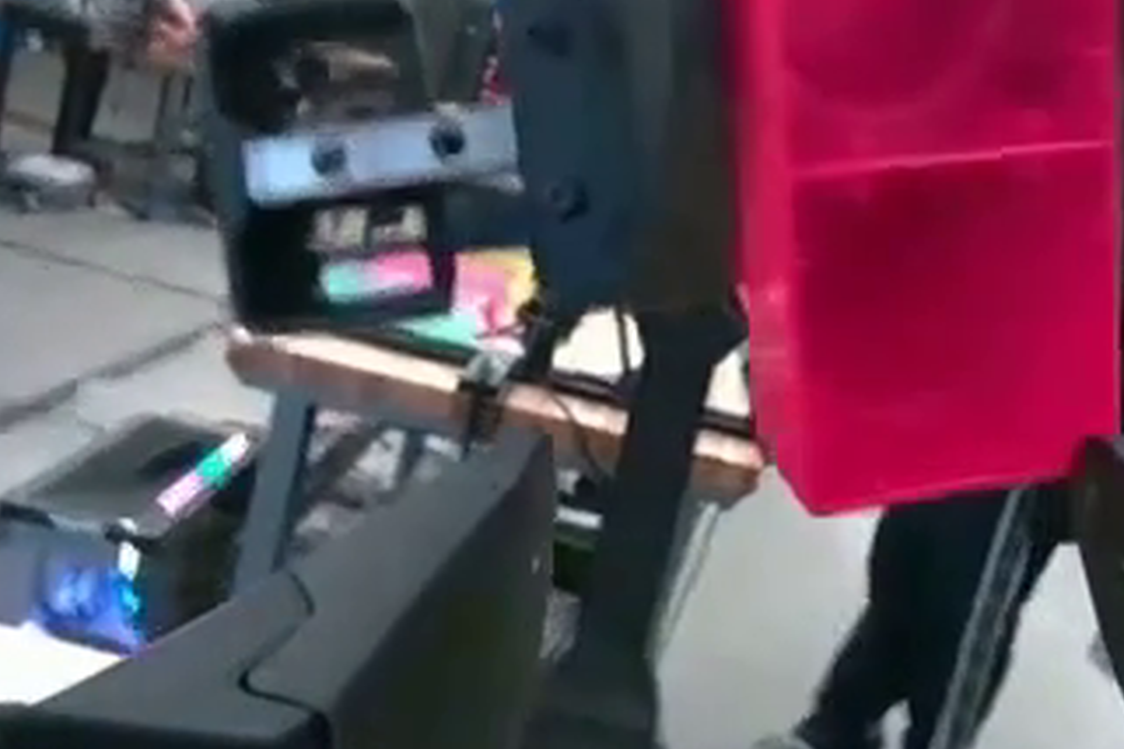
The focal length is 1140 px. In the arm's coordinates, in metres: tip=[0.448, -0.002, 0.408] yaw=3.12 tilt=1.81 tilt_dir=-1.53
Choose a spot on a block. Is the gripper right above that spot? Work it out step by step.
Block: pixel (933, 145)
Spot straight below the gripper: (833, 487)
Error right in the picture ~ -0.001 m
Error up in the picture ~ -0.005 m (measured in the arm's xy plane; from this camera angle, the point appears above the landing spot)
Picture right, in the arm's axes = (cos(yaw), sin(yaw)) = (cos(3.12), sin(3.12)) = (-1.000, 0.022)
Picture up, in the arm's axes = (-sin(yaw), cos(yaw)) = (-0.022, -1.000)
Move = error right * picture right + error up * picture up = -0.001 * (-1.000, 0.022) + (-0.005) * (-0.022, -1.000) = (0.001, 0.005) m
New position = tip + move = (0.448, -0.002) + (0.001, 0.005) = (0.449, 0.003) m
Distance to move = sqrt(0.001**2 + 0.005**2) = 0.005 m
Lined up (within 0.02 m)? 0.005 < 0.02, so yes
